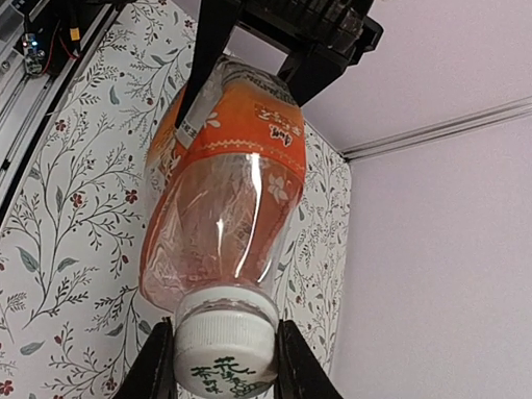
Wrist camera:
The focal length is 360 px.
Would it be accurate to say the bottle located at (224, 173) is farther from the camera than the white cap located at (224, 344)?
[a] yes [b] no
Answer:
[a] yes
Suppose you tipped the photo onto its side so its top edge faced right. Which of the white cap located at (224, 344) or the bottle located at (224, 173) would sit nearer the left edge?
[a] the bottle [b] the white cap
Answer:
[b] the white cap
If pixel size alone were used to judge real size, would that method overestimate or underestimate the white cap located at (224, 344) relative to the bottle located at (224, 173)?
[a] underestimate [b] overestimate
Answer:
[b] overestimate
